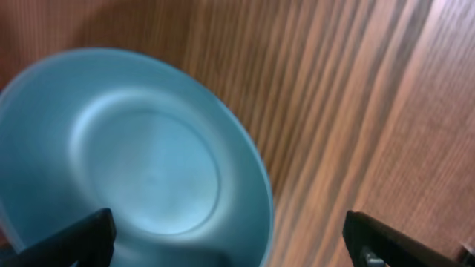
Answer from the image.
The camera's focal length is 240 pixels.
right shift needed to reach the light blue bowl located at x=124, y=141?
no
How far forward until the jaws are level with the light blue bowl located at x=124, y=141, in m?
0.101m
